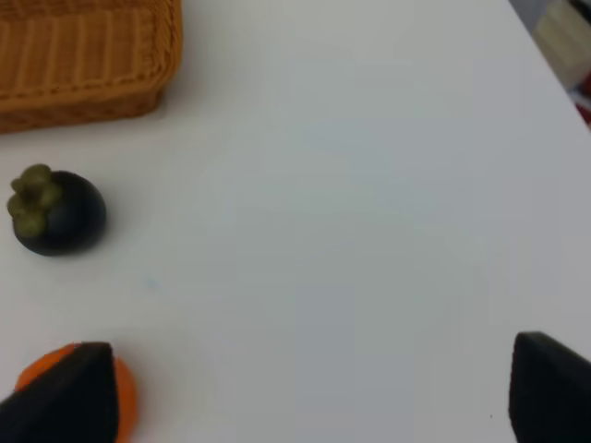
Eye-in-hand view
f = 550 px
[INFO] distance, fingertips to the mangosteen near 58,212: 31.1 cm
